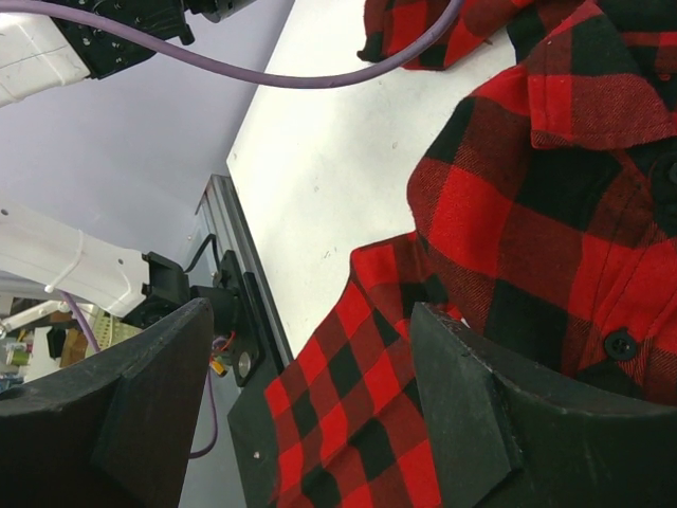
Distance of point (x=571, y=213) from the lens?
[a] 147 mm
[b] 213 mm
[c] 101 mm
[d] 309 mm

b

Between point (x=470, y=437) and point (x=90, y=198), which is further from where the shot was taken?
[a] point (x=470, y=437)
[b] point (x=90, y=198)

b

So how far away from us is point (x=194, y=199) in this picture?
[a] 2407 mm
[b] 477 mm
[c] 1403 mm
[d] 818 mm

d

Find the depth of point (x=316, y=320).
[a] 935 mm
[b] 234 mm
[c] 468 mm
[d] 1869 mm

c

Please compute the straight-line distance between point (x=494, y=397) and point (x=571, y=213).
[a] 28 mm
[b] 161 mm
[c] 89 mm
[d] 50 mm

b

